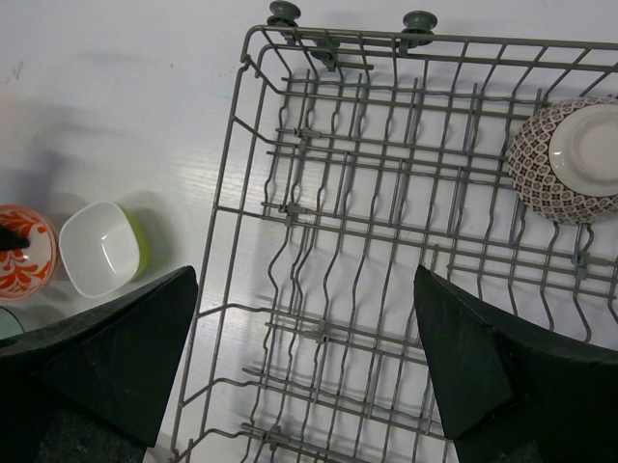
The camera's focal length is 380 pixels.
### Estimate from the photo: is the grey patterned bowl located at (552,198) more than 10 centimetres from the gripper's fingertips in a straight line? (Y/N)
Y

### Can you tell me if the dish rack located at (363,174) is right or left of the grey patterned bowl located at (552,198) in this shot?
left

